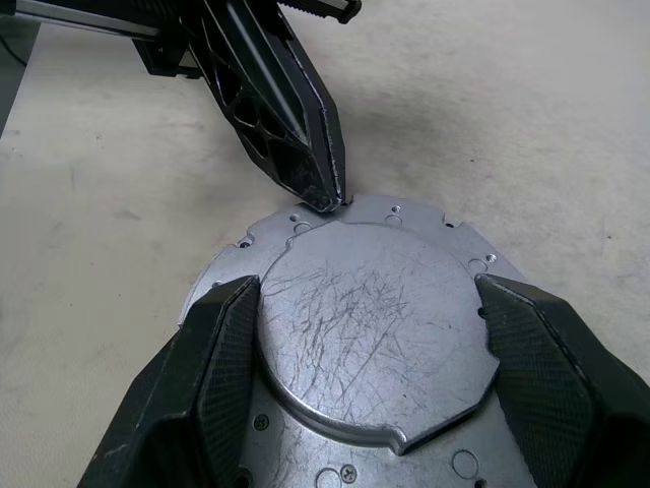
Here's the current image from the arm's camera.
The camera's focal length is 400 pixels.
Q: Give me the depth of the spot at [38, 254]. (in meters) Number only.
A: 0.127
Q: Estimate how far from the lens the spot at [47, 299] is. (in meters) Number only.
A: 0.119
Q: The spot at [215, 458] or the spot at [299, 351], farther from camera?
A: spot at [299, 351]
Q: The spot at [546, 111] — depth (meters)? Number only.
A: 0.198
Q: Range to the spot at [317, 89] (meters)? Number only.
A: 0.112
